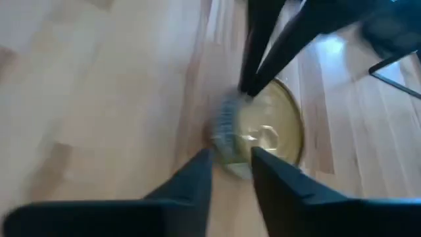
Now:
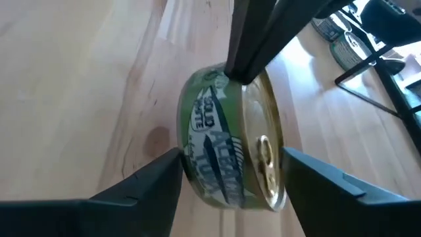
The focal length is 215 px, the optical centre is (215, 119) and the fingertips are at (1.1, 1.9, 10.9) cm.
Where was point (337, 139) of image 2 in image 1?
[365, 126]
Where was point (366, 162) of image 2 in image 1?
[391, 147]
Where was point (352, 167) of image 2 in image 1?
[376, 152]
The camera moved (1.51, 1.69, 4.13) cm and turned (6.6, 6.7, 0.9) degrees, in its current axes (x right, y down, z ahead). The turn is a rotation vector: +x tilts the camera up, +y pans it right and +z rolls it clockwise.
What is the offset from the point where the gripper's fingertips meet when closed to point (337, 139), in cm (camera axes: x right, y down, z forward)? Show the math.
Same point in image 1: (365, 126)
Lens distortion: small, but the shift is too small to rely on once the turn is undone
Depth ≈ 27.7 cm
Right of the camera ≈ 15.9 cm
Down from the camera ≈ 2.7 cm
From the fingertips = (right, down, depth) - fingertips = (15.9, 2.7, 27.7) - (1.1, 1.9, 10.9) = (14.8, 0.8, 16.8) cm
Between the fingers? no
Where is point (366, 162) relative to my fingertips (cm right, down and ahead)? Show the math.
Same point in image 1: (391, 147)
Lens distortion: small, but the shift is too small to rely on once the turn is undone
Depth ≈ 28.5 cm
Right of the camera ≈ 20.2 cm
Down from the camera ≈ 5.8 cm
From the fingertips = (right, down, depth) - fingertips = (20.2, 5.8, 28.5) - (1.1, 1.9, 10.9) = (19.1, 3.9, 17.6) cm
Between the fingers? no
